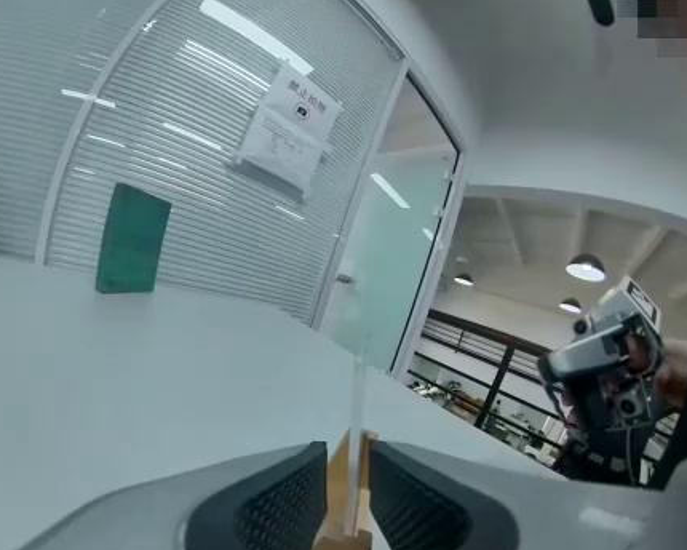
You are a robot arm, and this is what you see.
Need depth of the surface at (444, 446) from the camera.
26.3 cm
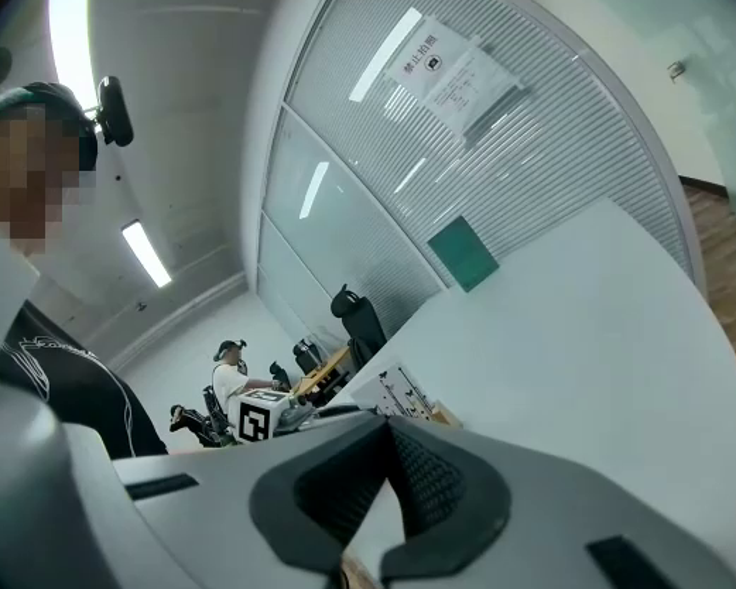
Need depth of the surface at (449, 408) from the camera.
30.4 cm
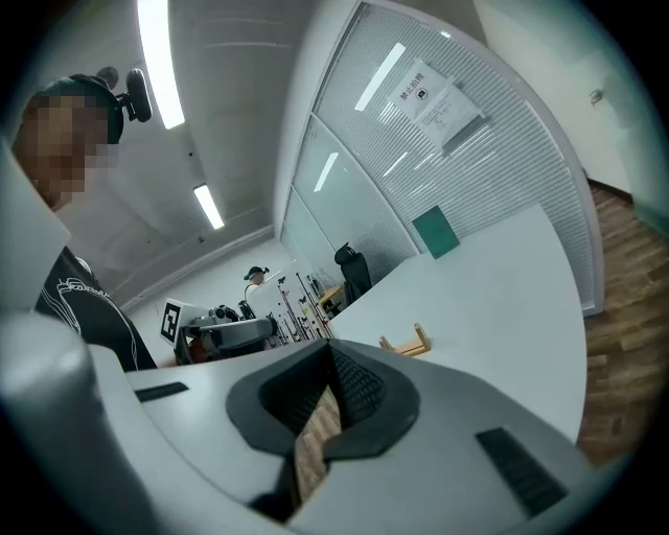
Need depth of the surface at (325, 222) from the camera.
205.7 cm
